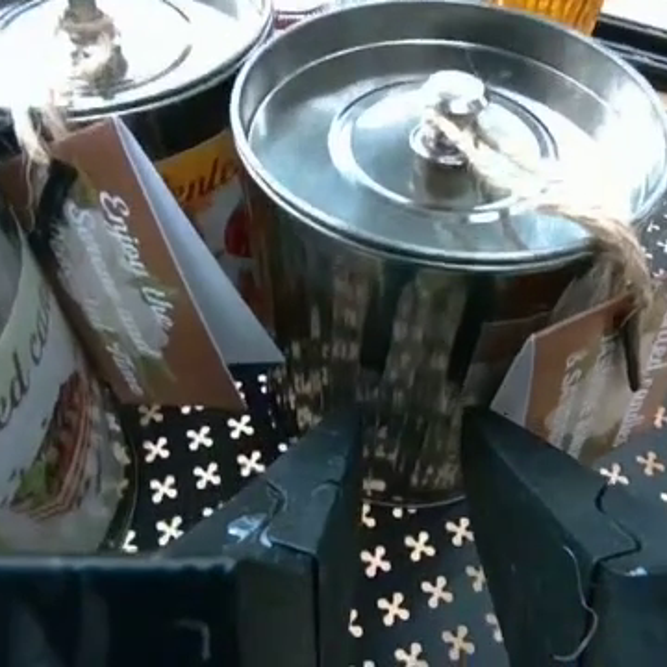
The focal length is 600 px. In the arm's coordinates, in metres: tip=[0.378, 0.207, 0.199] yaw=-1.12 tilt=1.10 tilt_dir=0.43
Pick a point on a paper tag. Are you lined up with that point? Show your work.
Paper tag: at (606, 362)
Spot straight below the gripper: (415, 444)
Gap right in the image ≈ 0.028 m
Gap up in the image ≈ 0.000 m
Image right, in the arm's axes = (cos(yaw), sin(yaw)) = (cos(-1.12), sin(-1.12)) = (0.436, -0.900)
Image up, in the arm's axes = (-sin(yaw), cos(yaw)) = (0.900, 0.436)
Move = gap right · image right + gap up · image up = 0.028 · (0.436, -0.900) + 0.000 · (0.900, 0.436) = (0.012, -0.025) m
Goal = tip + move = (0.378, 0.207) + (0.012, -0.025) = (0.390, 0.182) m
Length of the move = √(0.012² + (-0.025)²) = 0.028 m
Lined up (within 0.02 m)? 0.028 ≥ 0.02, so no
